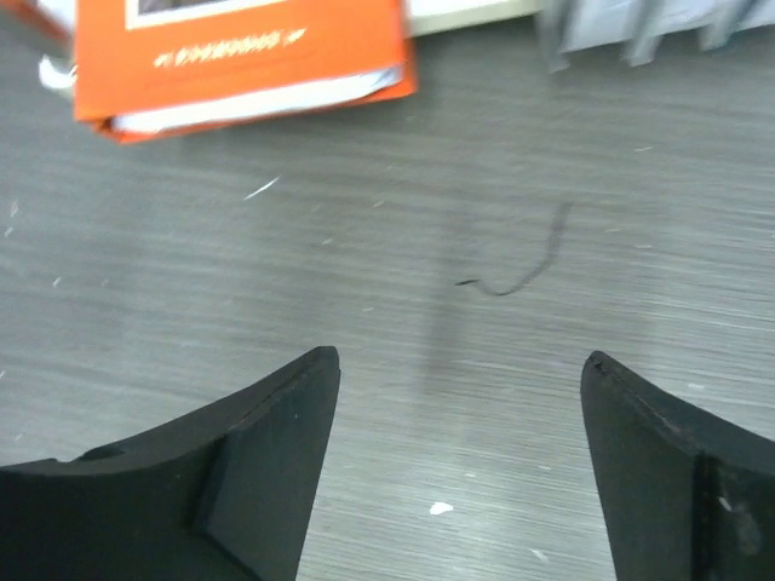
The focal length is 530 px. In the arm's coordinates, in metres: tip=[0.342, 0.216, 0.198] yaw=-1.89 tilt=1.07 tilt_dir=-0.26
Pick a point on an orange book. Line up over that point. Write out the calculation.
Orange book: pixel (189, 65)
Spot straight below the gripper: (491, 382)
Gap right in the picture ≈ -0.149 m
Gap up in the picture ≈ 0.159 m
Picture right, in the arm's axes = (cos(yaw), sin(yaw)) = (cos(-1.89), sin(-1.89)) = (-0.314, -0.949)
Picture up, in the arm's axes = (-sin(yaw), cos(yaw)) = (0.949, -0.314)
Move = gap right × picture right + gap up × picture up = -0.149 × (-0.314, -0.949) + 0.159 × (0.949, -0.314) = (0.198, 0.091) m
Goal = tip + move = (0.342, 0.216) + (0.198, 0.091) = (0.540, 0.307) m
Length of the move = √(0.198² + 0.091²) = 0.218 m
Already lined up (within 0.02 m)? 0.218 ≥ 0.02, so no
